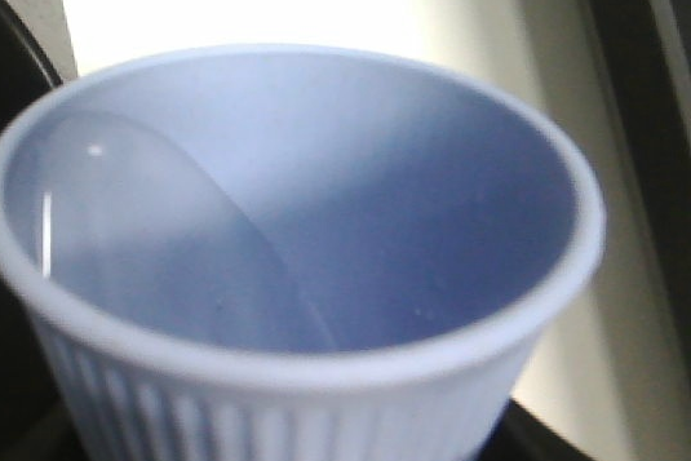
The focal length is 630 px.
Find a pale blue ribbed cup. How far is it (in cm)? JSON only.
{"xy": [291, 261], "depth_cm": 14.8}
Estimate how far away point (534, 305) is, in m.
0.076
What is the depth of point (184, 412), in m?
0.070
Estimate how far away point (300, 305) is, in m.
0.150
